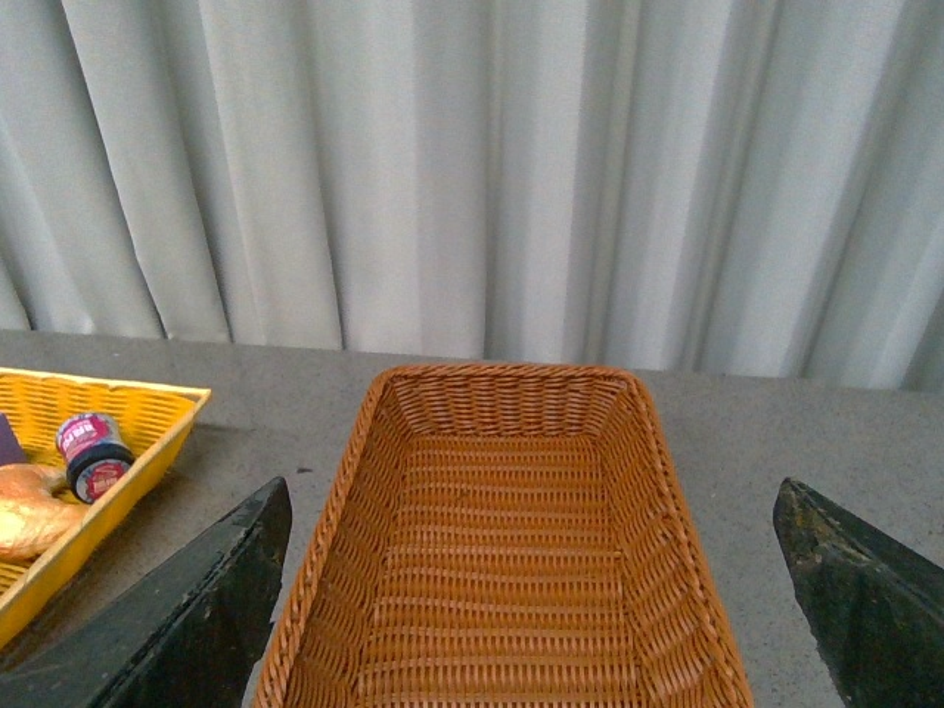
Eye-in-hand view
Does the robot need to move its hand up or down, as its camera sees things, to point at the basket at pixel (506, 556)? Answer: down
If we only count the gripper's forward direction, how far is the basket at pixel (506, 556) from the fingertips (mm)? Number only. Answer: 223
